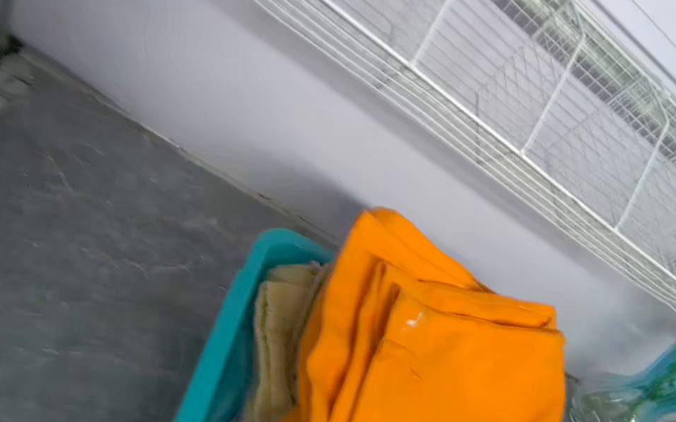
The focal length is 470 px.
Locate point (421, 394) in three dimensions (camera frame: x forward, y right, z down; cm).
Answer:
(35.3, 6.4, 12.7)

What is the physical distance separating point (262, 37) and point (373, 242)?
24.7cm

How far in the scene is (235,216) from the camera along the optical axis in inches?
22.56

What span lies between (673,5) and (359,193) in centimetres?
38.7

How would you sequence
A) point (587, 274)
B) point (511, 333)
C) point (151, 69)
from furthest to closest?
point (587, 274), point (151, 69), point (511, 333)

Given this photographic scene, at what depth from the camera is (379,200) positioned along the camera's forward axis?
24.05 inches

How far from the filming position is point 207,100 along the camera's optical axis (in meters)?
0.55

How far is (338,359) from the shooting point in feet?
1.11

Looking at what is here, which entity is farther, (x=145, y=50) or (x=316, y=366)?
(x=145, y=50)

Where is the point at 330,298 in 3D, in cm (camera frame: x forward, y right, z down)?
(35.3, -0.3, 5.9)

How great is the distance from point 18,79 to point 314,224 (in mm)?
345

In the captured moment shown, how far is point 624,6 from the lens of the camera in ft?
1.28

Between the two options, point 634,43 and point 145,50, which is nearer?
point 634,43

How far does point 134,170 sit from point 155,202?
0.04m

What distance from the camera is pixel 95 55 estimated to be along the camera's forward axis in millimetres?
529

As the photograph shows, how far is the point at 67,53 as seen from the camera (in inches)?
20.97

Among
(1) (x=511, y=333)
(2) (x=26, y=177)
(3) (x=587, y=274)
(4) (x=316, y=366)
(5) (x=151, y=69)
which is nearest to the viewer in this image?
(4) (x=316, y=366)

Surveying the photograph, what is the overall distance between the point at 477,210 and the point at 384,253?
0.27 metres

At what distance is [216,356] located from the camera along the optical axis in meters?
0.36

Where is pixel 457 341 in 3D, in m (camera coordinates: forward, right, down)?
(0.377, 0.099, 0.098)

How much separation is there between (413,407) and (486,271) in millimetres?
360

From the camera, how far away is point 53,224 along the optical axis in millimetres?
459

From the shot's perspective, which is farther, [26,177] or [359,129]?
[359,129]
